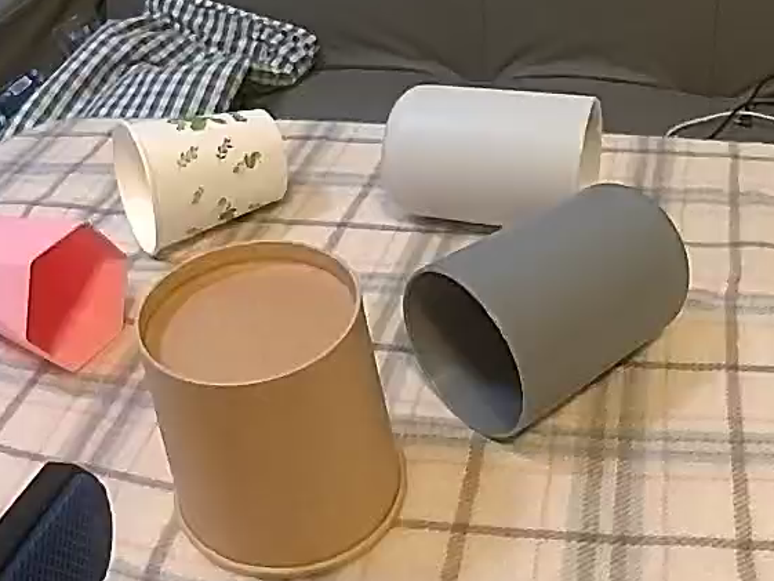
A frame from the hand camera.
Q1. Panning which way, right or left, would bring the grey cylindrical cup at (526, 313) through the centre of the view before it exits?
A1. right

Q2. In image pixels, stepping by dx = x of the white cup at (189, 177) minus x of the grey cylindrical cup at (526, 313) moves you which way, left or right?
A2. left

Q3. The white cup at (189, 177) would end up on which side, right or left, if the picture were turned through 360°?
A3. left

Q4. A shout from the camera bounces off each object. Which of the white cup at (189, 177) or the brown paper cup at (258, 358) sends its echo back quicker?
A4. the brown paper cup

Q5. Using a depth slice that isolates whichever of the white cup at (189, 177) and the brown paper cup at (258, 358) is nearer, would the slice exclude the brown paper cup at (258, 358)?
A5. no

